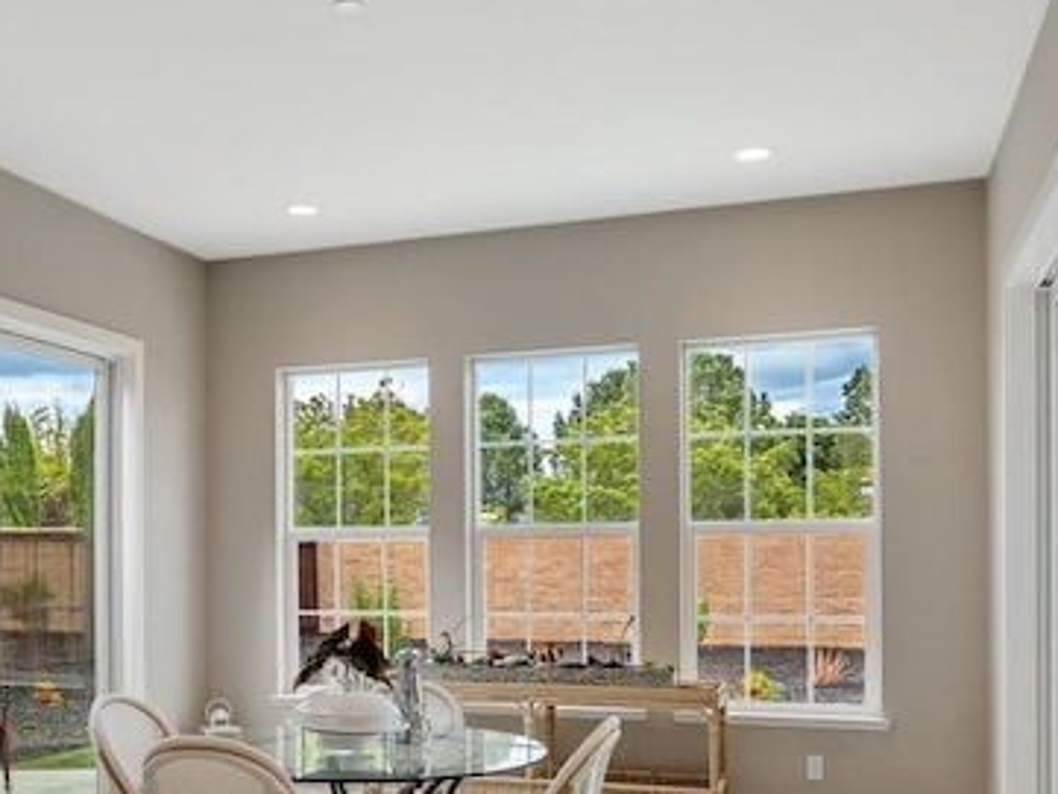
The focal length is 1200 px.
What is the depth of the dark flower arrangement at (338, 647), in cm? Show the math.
Opposite edges: (295, 679), (390, 679)
Actual span ≈ 31.2 cm
Span in the image = 390 - 295 = 95 px
Distance = focal length * actual span / span in the image = 1200 * 31.2 / 95 = 394.1 cm
